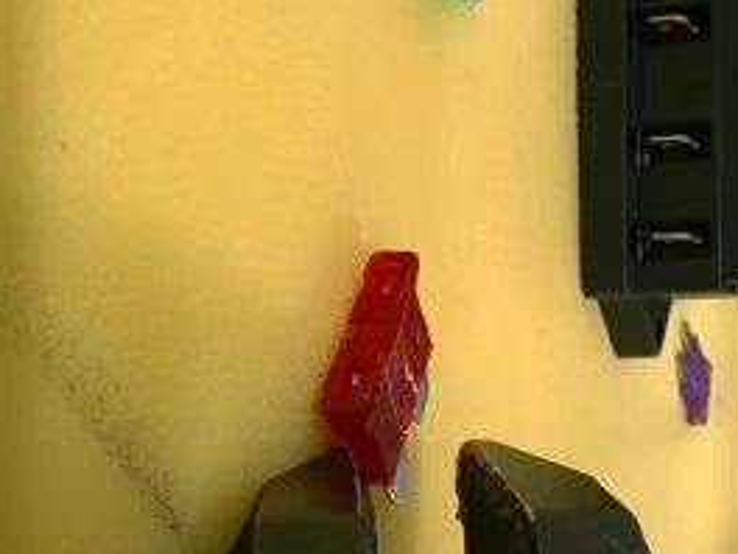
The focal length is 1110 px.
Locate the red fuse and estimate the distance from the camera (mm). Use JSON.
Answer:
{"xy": [375, 367], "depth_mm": 101}

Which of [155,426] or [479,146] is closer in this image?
[155,426]

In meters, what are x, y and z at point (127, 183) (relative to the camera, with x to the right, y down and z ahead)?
(-0.017, -0.007, 0.078)

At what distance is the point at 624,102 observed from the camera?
0.18 metres

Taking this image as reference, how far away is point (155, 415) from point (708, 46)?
13.1 centimetres

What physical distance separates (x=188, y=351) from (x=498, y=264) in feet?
0.24

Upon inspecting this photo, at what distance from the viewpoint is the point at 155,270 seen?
80 mm

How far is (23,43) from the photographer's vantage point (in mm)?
70

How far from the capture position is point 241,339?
0.295 ft

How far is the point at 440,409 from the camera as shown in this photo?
4.93 inches

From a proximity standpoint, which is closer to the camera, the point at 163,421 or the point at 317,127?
the point at 163,421

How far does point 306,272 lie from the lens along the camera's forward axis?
10.0cm

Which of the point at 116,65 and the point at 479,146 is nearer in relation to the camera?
the point at 116,65

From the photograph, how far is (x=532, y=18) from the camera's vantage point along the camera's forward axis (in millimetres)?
161

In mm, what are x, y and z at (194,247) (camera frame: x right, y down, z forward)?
(-14, -2, 85)

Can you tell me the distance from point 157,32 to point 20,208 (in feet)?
0.07

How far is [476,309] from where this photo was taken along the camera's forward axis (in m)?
0.14

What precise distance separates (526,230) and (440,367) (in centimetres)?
3.9
